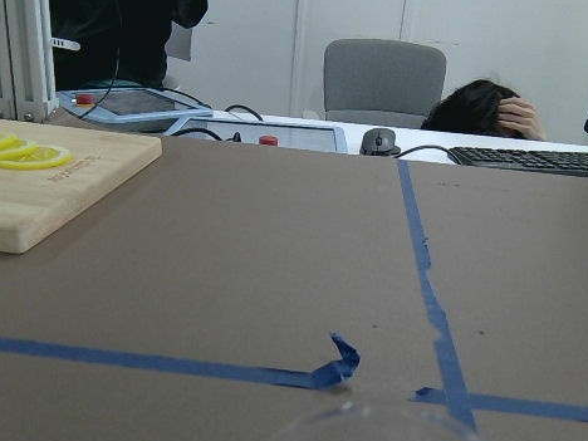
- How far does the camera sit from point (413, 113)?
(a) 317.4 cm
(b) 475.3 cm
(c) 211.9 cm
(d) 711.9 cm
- (c) 211.9 cm
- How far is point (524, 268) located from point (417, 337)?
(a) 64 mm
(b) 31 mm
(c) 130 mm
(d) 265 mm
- (c) 130 mm
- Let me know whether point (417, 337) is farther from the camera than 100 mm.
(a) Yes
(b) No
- (a) Yes
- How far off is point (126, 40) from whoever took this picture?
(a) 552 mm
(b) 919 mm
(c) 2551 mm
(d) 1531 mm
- (d) 1531 mm
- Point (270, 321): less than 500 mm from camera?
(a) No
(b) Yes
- (b) Yes
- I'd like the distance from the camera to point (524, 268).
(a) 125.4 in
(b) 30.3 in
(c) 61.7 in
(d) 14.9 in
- (d) 14.9 in
